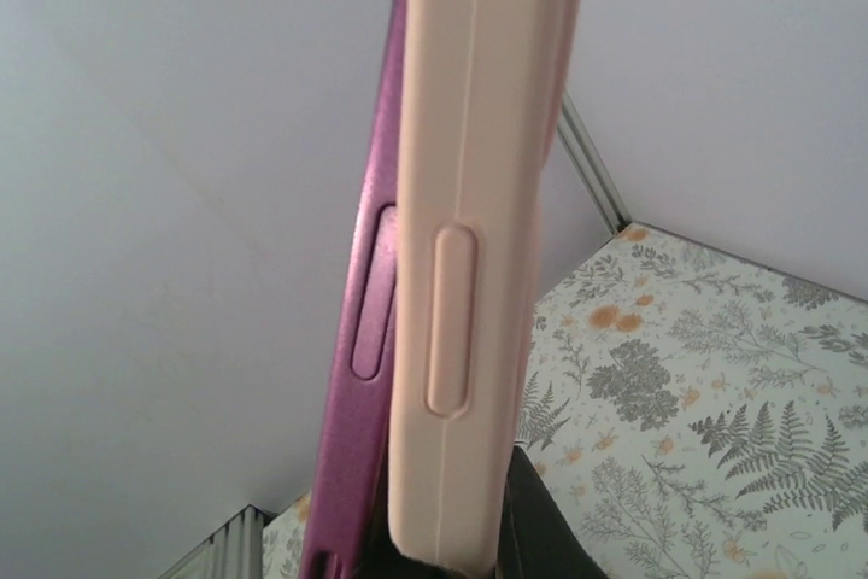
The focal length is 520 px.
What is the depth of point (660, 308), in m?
0.618
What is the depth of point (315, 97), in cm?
62.2
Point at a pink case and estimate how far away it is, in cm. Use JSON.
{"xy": [353, 440], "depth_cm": 5.5}
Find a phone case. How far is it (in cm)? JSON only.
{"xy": [488, 47], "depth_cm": 4.3}
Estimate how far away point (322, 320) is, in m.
0.728
